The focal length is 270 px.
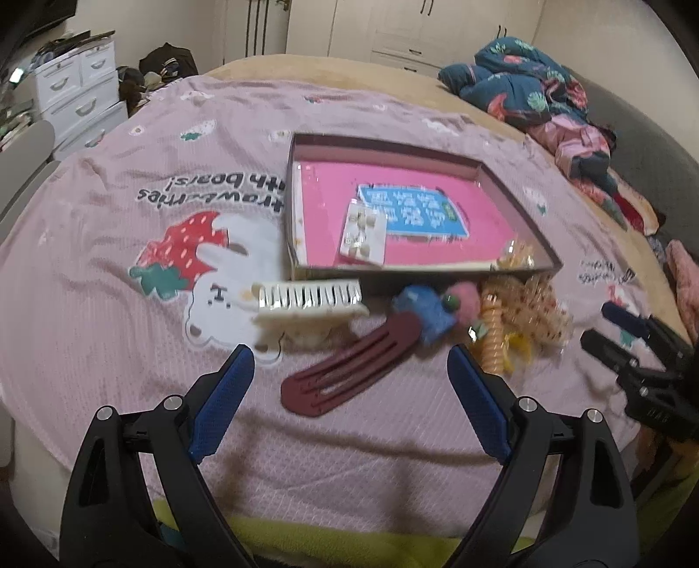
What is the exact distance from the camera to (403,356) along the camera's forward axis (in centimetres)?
18.8

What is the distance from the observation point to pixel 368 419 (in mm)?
155

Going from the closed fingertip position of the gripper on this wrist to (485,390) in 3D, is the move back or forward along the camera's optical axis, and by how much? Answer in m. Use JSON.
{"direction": "back", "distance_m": 0.052}

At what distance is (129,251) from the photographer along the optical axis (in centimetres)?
19.6

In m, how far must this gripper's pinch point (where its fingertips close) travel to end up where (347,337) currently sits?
0.062

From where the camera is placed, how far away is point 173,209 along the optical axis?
241mm

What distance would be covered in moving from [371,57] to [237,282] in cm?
268.5

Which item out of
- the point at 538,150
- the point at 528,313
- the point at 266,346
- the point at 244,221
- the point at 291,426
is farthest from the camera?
the point at 538,150

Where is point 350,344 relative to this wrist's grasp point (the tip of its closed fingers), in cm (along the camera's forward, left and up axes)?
(5.8, -0.1, -1.2)

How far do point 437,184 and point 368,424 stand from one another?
1.071 feet

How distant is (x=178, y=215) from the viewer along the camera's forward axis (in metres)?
0.237

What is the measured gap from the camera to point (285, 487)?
12.3 cm

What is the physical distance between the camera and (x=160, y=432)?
5.3 cm

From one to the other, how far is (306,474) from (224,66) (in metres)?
1.375

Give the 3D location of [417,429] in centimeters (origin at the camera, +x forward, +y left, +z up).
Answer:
(15.4, -4.5, -10.0)

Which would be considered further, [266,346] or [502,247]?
[502,247]

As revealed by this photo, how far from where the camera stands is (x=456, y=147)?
17.88 inches

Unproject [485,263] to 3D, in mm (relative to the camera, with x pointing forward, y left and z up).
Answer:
(272, -152, 16)

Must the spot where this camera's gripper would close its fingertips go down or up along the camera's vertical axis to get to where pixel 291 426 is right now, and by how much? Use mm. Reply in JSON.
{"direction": "down", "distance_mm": 53}

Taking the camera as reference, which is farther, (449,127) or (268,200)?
(449,127)

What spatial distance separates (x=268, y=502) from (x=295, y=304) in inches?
5.09

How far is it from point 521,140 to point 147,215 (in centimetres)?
110.2

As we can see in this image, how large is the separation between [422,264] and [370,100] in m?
0.487

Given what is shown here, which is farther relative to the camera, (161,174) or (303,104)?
(303,104)

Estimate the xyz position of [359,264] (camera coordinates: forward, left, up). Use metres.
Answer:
(0.234, -0.009, 0.012)

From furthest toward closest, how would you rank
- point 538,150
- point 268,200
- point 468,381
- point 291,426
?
1. point 538,150
2. point 268,200
3. point 291,426
4. point 468,381

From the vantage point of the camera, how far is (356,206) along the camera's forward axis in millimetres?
260
